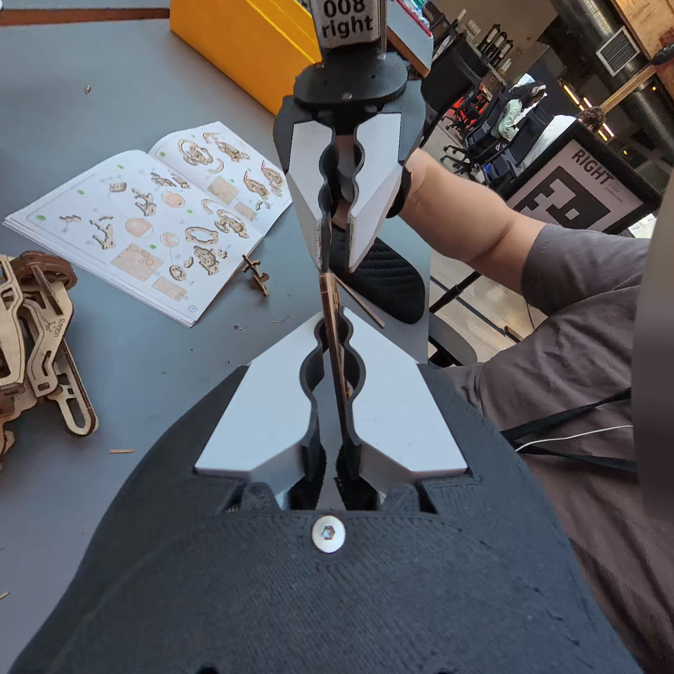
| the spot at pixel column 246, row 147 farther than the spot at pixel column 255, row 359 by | 30cm |
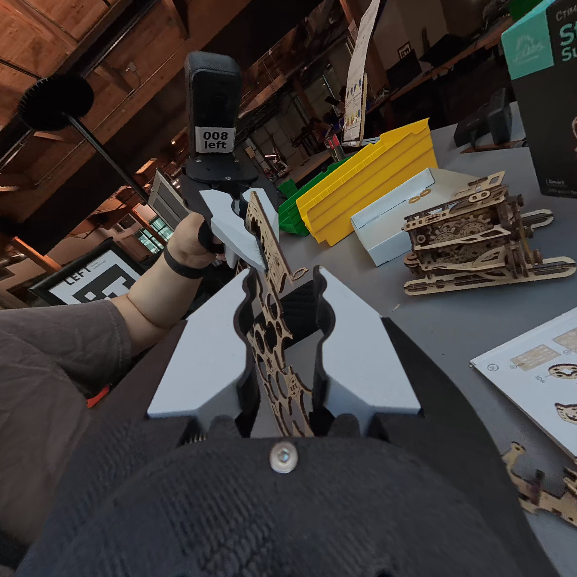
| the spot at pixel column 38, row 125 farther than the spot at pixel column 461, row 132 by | 85cm |
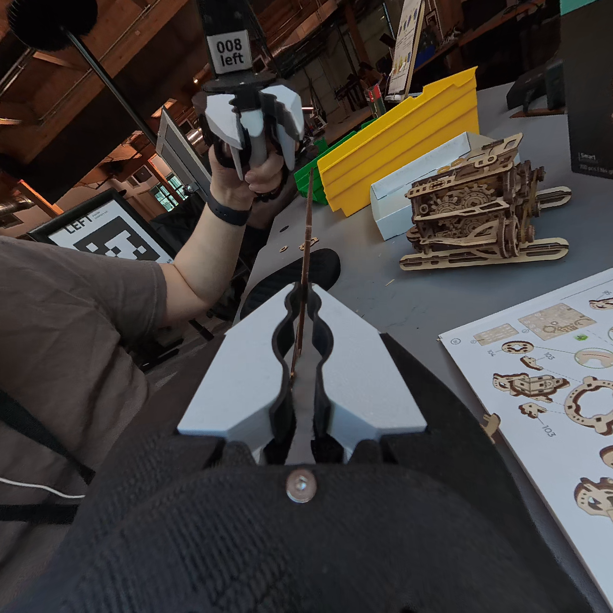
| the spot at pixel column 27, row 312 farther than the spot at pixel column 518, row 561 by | 23cm |
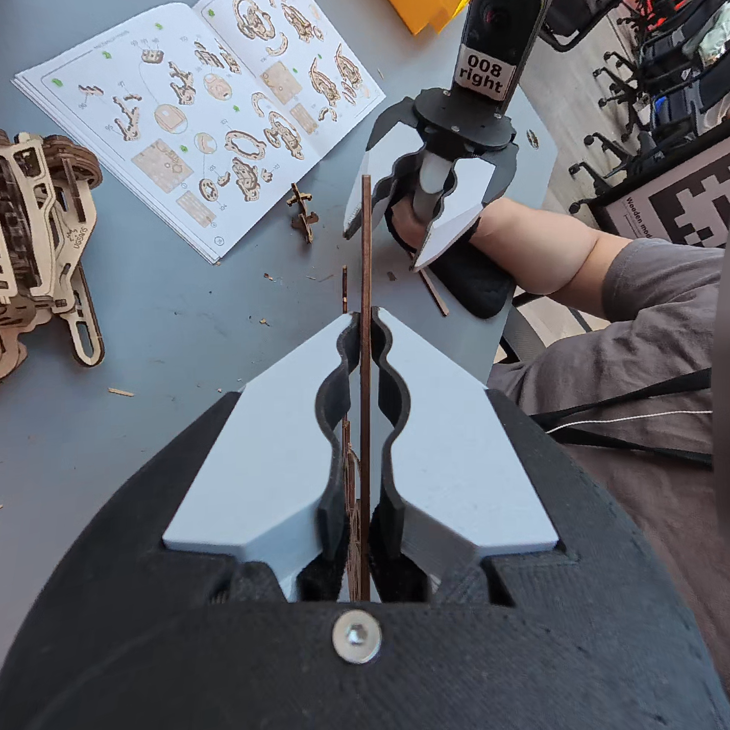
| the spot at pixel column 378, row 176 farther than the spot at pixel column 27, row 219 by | 7cm |
